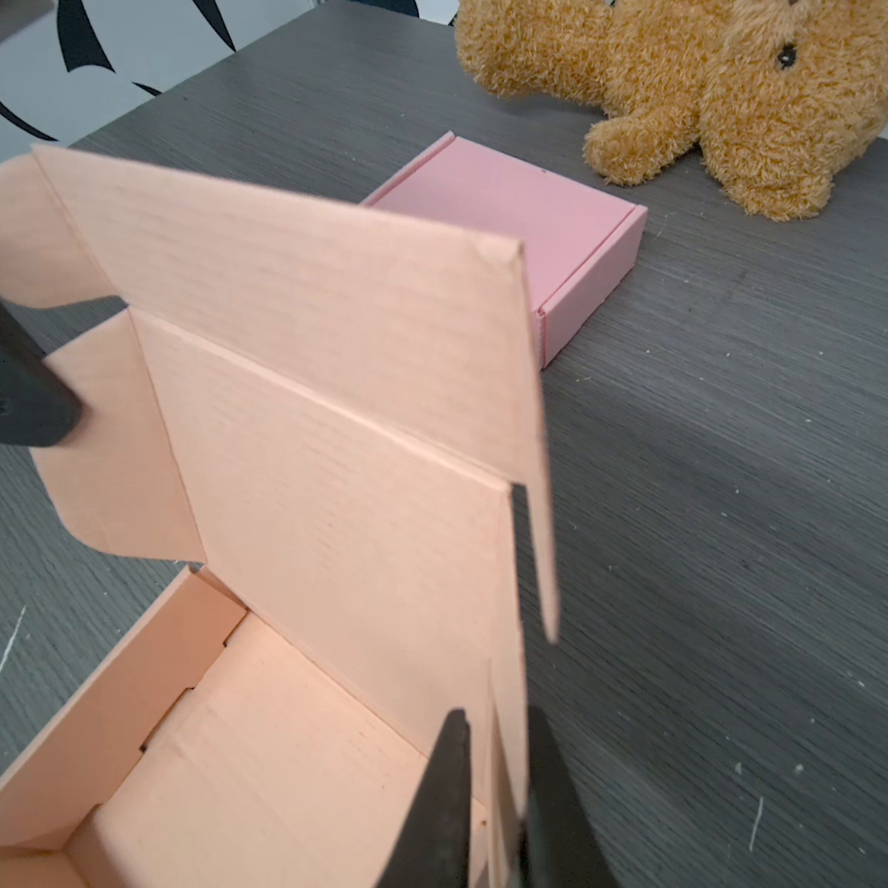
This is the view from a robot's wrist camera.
<question>For the gripper to line itself up with the pink box at pixel (471, 186), does it need to move left or right?</question>
<answer>left</answer>
<question>Which object has the smaller distance to the gripper's fingertips, the teddy bear or the paper box at pixel (308, 436)?</question>
<answer>paper box</answer>
<question>If a person carried the pink box at pixel (471, 186) to the paper box at pixel (308, 436), would they be moving it farther from the camera or closer to the camera?</question>
<answer>closer</answer>
<question>Compared to the paper box at pixel (308, 436), which way vertically is the pink box at pixel (471, 186) in the image, down or up?</question>
<answer>up</answer>
